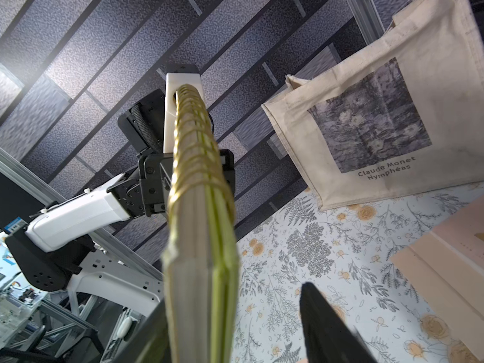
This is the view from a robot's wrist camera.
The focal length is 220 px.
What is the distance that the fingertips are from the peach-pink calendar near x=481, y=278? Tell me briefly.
About 38.9 cm from the peach-pink calendar near x=481, y=278.

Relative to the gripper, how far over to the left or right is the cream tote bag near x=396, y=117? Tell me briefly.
From here, 28.2 cm right.

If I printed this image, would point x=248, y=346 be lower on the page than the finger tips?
Yes.

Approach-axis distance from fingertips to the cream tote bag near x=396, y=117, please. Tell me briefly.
Around 33.3 cm forward.

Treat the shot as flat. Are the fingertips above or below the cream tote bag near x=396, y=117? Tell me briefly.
The fingertips appear below the cream tote bag near x=396, y=117 in the shot.

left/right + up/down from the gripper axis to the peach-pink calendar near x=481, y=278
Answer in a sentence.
Shift 32.4 cm right and 16.3 cm down.

